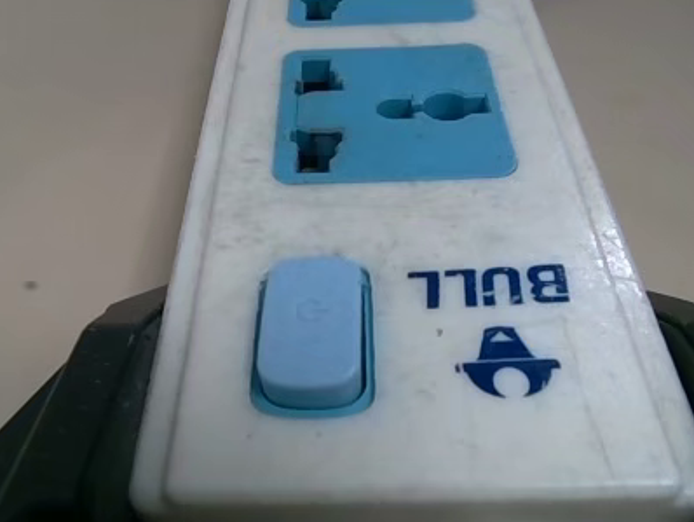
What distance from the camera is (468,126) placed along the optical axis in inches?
3.85

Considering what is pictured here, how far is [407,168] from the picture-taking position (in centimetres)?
9.2

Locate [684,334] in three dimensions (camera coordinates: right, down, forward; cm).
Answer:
(3.7, 0.8, 7.7)

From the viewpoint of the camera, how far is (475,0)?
123 mm

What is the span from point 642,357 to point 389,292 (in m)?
0.027

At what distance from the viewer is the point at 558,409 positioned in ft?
0.224

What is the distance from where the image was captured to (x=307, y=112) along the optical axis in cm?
10.2

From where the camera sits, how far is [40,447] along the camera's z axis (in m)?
0.063

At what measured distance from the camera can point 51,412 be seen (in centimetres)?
6.6

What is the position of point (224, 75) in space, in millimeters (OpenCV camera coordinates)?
(-20, -30, 111)

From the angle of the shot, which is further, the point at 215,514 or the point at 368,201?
the point at 368,201

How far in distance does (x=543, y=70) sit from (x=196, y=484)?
81 millimetres

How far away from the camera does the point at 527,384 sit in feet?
0.230

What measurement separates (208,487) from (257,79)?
6.8cm

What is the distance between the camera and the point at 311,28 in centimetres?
11.9

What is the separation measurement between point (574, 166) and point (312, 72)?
0.147 feet

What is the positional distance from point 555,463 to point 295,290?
0.102 ft

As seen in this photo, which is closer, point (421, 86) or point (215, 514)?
point (215, 514)

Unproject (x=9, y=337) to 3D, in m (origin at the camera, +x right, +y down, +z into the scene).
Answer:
(-0.058, 0.013, 0.117)
